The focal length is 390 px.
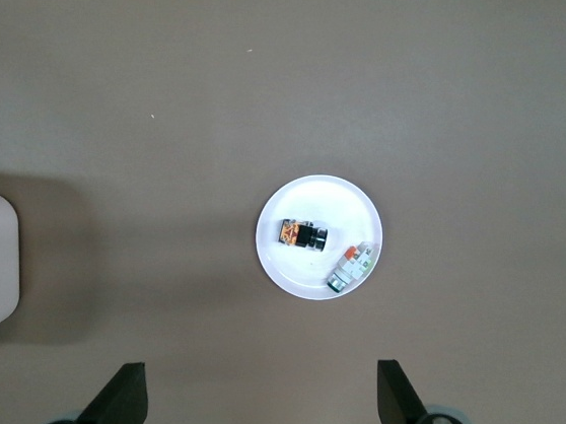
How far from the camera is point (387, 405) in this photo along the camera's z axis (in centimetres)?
13.1

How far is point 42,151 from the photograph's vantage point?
0.574 m

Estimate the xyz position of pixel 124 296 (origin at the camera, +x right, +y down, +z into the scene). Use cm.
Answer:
(-24.2, 13.0, 59.6)

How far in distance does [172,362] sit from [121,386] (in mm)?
524

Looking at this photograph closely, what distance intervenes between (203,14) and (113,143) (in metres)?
0.223

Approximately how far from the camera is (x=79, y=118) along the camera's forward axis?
0.570m

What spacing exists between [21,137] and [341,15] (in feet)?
1.610

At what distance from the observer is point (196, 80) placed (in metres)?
0.566

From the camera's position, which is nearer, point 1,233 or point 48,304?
point 1,233

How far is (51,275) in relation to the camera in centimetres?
59.2

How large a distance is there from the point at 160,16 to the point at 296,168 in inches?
11.23

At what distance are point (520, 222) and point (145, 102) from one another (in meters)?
0.585

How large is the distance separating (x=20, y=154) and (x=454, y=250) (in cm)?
66.0

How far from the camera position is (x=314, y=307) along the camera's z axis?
59.9 centimetres

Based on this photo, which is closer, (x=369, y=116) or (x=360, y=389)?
(x=369, y=116)

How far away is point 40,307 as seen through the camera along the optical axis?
1.957 feet

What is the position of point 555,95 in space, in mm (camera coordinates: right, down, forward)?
(398, -170, 570)

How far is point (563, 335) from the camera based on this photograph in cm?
60.5

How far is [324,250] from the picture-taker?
58.8 cm

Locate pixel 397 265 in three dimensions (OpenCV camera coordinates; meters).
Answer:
(0.174, 0.081, 0.593)
